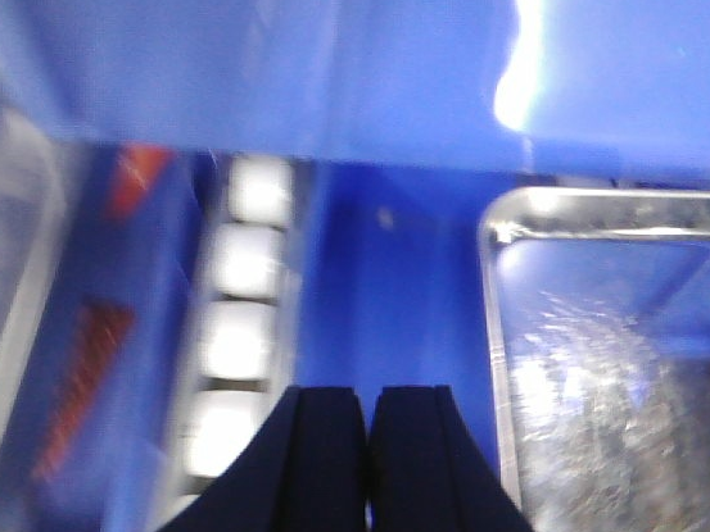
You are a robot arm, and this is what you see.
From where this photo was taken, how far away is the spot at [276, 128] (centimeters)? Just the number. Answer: 24.6
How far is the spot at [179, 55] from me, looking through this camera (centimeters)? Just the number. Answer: 21.5
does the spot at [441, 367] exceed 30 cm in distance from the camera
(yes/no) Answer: yes
